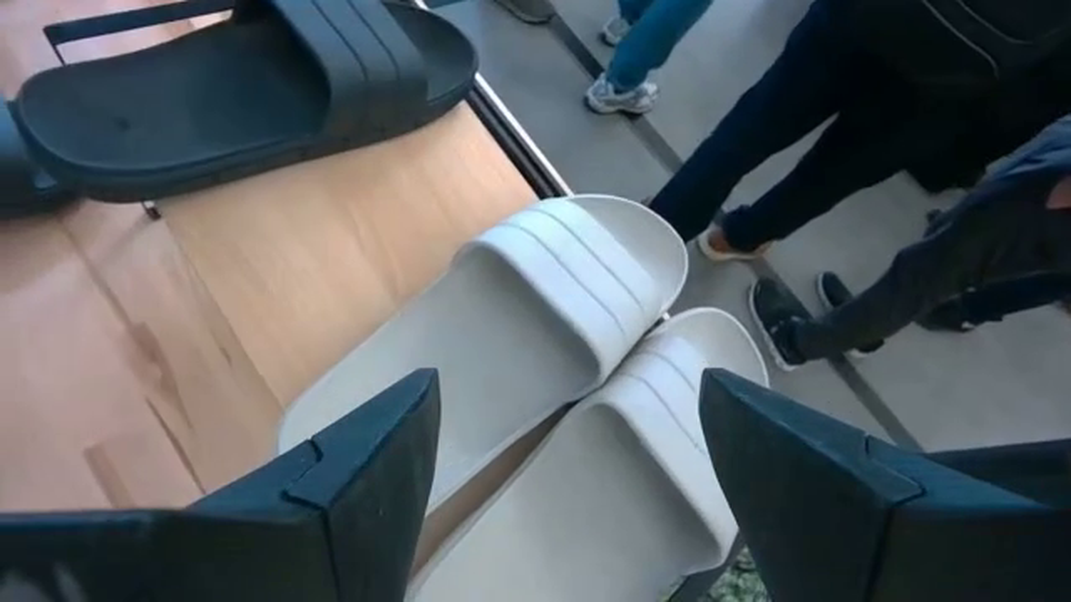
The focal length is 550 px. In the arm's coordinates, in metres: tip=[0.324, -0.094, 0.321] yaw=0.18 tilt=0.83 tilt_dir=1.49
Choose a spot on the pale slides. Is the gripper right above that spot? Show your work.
Pale slides: pixel (536, 318)
Where the gripper would land: (458, 482)
Offset right in the picture ~ 0.033 m
Offset up in the picture ~ 0.083 m
Picture right, in the arm's axes = (cos(yaw), sin(yaw)) = (cos(0.18), sin(0.18)) = (0.984, 0.179)
Picture up, in the arm's axes = (-sin(yaw), cos(yaw)) = (-0.179, 0.984)
Move = offset right * picture right + offset up * picture up = 0.033 * (0.984, 0.179) + 0.083 * (-0.179, 0.984) = (0.018, 0.088) m
New position = tip + move = (0.324, -0.094) + (0.018, 0.088) = (0.342, -0.006) m
Distance to move = sqrt(0.018**2 + 0.088**2) = 0.090 m
Lined up (within 0.02 m)? 0.090 >= 0.02, so no
